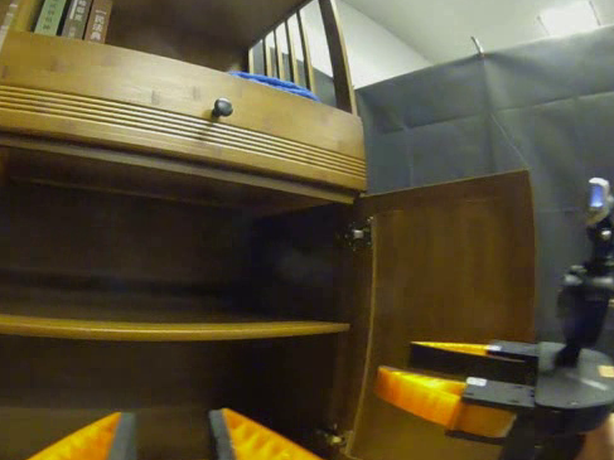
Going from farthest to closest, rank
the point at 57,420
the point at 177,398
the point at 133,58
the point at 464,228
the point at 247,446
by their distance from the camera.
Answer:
the point at 177,398
the point at 57,420
the point at 464,228
the point at 133,58
the point at 247,446

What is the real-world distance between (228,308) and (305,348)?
0.215 metres

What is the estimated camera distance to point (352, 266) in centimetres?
65.9

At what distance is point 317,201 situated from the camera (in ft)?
2.176

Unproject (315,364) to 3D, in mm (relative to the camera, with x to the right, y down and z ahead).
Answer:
(30, 274, 701)

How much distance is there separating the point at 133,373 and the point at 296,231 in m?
0.481

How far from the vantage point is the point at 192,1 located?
30.43 inches

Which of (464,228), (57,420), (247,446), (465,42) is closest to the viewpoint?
(247,446)

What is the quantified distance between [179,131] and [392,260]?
367mm

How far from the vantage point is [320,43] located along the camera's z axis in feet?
5.717

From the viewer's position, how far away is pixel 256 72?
1.048 m

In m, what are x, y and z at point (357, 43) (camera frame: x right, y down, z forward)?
(0.388, -1.235, 2.198)

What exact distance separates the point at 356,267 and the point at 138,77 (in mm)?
455

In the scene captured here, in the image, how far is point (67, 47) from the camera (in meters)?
0.383

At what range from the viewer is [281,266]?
0.814m

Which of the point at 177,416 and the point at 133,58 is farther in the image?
the point at 177,416

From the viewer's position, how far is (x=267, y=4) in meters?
0.829

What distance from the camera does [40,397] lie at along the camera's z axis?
60.5cm

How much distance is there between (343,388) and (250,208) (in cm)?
43.7

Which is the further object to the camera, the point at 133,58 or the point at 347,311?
the point at 347,311

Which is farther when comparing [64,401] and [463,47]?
[463,47]

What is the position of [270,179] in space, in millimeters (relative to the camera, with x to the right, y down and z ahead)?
(-49, -79, 557)

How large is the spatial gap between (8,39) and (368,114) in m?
1.478
